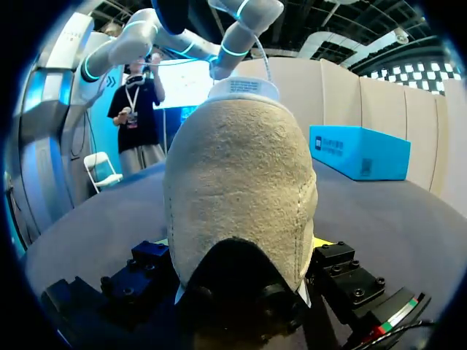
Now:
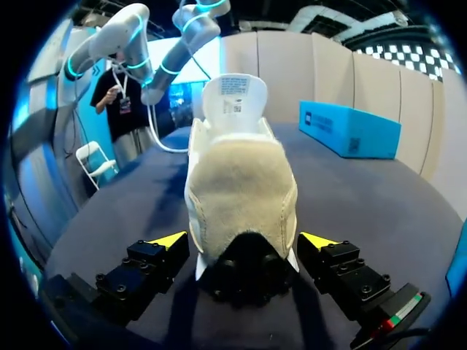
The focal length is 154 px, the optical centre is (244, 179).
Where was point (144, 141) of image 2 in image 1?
[149, 159]
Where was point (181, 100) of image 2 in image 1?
hidden
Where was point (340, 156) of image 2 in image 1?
[352, 179]
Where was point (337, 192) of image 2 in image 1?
[352, 214]
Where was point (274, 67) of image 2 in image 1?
[284, 94]
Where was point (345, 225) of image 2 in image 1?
[364, 249]
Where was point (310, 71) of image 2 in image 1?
[319, 98]
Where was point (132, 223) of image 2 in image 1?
[122, 232]
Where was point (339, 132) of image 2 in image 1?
[351, 153]
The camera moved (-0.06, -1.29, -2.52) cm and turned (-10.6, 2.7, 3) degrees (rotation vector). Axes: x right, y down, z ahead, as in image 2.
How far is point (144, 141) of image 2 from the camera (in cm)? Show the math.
In image 1: (149, 159)
Lens distortion: too large to triangulate
Depth by eye ≈ 104.9 cm
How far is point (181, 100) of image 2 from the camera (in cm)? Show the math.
In image 1: hidden, so can't triangulate
Depth by eye ≈ 186.7 cm
